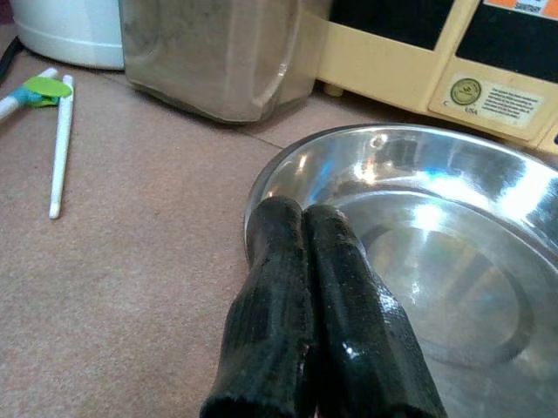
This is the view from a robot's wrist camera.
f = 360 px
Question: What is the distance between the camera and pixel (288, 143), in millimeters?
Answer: Approximately 239mm

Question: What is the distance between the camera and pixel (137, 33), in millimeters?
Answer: Approximately 219mm

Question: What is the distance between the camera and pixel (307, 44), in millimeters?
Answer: Approximately 235mm

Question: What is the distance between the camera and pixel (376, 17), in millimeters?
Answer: Approximately 249mm

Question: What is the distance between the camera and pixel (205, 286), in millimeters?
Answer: Approximately 137mm

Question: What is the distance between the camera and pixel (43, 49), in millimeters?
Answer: Approximately 263mm

